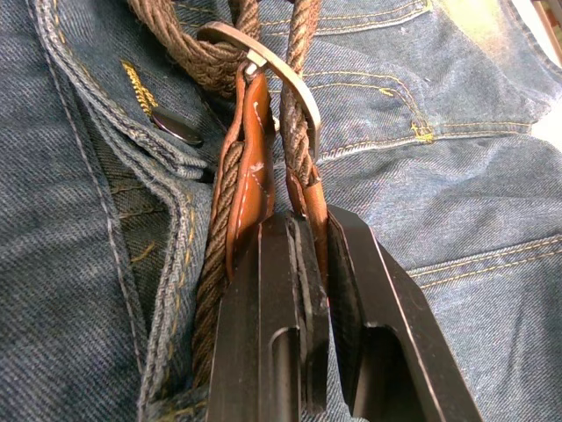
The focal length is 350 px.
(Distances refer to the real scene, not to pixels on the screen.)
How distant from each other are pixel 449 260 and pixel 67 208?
0.127 m

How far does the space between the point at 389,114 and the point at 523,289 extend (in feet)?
0.302

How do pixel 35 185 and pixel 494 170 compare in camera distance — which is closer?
pixel 35 185

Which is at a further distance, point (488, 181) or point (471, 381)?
point (488, 181)

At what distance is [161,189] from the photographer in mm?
81

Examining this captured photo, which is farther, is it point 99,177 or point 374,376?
point 99,177

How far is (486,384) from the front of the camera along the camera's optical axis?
0.126m

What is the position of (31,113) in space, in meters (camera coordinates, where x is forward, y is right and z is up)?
(0.092, -0.067, 0.025)

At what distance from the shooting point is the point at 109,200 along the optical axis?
93mm

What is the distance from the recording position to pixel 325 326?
63 mm

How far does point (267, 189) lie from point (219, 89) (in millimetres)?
35

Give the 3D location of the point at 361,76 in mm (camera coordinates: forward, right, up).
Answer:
(150, 34, 56)

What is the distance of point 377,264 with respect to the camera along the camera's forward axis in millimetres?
67

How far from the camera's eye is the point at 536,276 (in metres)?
0.147

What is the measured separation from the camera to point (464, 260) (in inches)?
5.30

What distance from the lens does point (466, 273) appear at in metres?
0.133

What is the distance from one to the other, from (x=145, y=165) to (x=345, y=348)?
0.061 metres

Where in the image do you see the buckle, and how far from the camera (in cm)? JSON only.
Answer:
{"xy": [262, 65], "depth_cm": 8.3}
